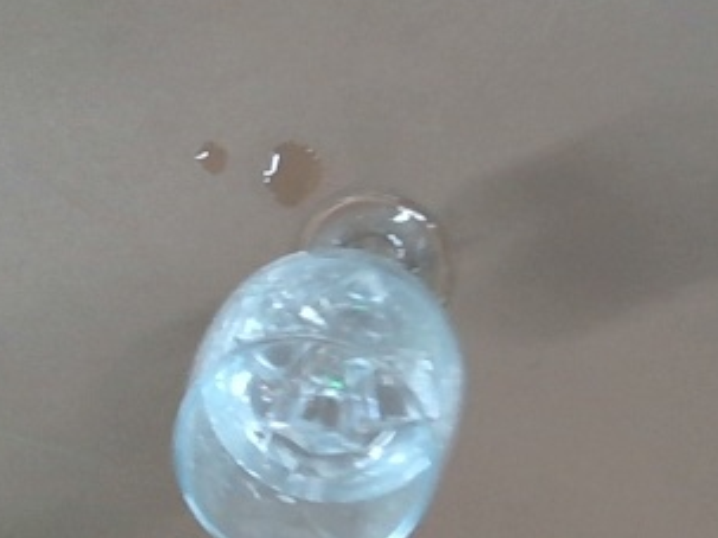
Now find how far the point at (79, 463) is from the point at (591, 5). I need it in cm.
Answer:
31.8
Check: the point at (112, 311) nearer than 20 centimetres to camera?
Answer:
no
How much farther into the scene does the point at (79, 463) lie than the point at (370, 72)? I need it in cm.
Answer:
6.0
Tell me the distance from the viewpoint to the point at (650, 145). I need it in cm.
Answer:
38.7
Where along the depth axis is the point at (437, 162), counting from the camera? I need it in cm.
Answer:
39.9
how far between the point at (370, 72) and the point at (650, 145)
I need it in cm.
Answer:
12.4
